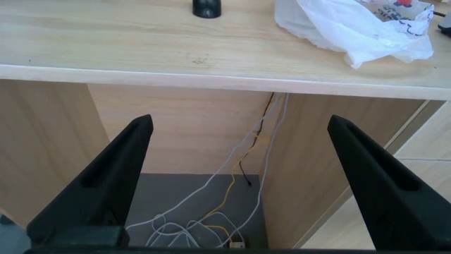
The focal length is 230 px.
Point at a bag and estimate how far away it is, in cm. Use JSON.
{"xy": [373, 29], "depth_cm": 29.1}
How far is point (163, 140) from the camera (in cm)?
104.3
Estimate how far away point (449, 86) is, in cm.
30.4
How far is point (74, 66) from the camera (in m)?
0.265
